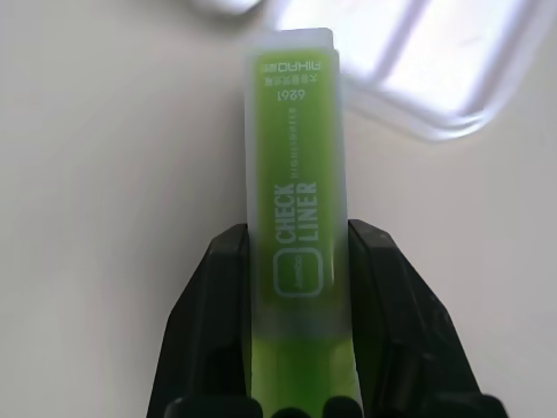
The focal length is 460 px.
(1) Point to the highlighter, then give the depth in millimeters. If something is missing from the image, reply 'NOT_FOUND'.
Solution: (295, 232), 112 mm
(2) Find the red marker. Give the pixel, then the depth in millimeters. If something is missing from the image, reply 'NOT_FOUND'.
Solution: NOT_FOUND
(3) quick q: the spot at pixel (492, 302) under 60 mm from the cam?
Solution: no
